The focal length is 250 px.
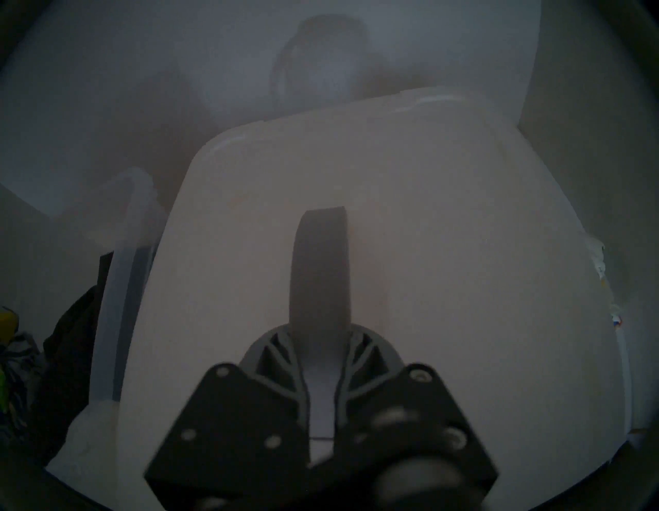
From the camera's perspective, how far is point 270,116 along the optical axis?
1.129 ft

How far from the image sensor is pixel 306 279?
0.10 m

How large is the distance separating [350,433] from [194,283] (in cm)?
14.2

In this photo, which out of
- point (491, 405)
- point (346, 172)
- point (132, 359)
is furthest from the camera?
point (346, 172)

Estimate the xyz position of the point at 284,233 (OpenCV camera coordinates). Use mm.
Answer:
(-29, -13, 172)

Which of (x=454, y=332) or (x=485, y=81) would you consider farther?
(x=485, y=81)

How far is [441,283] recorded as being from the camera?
142mm

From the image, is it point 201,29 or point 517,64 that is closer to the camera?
point 201,29

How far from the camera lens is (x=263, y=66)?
281 millimetres

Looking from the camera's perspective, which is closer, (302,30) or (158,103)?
(302,30)

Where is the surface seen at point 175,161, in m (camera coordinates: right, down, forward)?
(-0.247, -0.149, 0.386)

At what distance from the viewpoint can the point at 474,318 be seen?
5.08 inches

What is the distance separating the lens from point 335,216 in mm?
129

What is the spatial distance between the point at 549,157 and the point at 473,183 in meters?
0.31

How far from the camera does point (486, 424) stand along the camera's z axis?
0.10 meters

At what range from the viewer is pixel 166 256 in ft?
0.57

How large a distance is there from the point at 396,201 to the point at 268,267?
99 mm

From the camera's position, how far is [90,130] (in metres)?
0.30

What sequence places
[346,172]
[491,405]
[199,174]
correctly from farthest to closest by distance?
[199,174] > [346,172] > [491,405]

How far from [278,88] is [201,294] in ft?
0.94

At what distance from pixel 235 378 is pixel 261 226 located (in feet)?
0.39

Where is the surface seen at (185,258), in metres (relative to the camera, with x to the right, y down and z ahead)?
(-0.099, 0.005, 0.170)

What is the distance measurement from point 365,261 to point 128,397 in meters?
0.17
